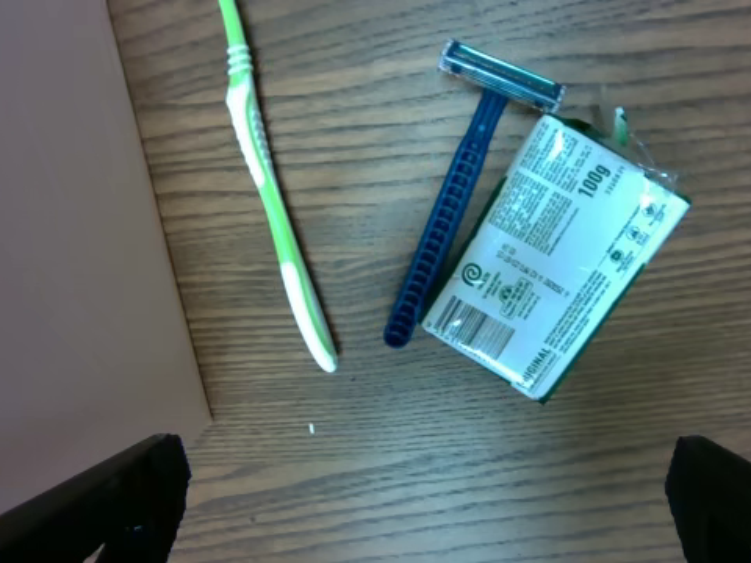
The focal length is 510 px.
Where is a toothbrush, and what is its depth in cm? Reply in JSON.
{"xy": [241, 96], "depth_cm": 18.8}
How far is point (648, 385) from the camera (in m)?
0.20
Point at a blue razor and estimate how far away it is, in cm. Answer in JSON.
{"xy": [509, 83], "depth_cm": 17.2}
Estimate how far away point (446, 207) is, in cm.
18.9
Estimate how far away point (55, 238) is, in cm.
15.2
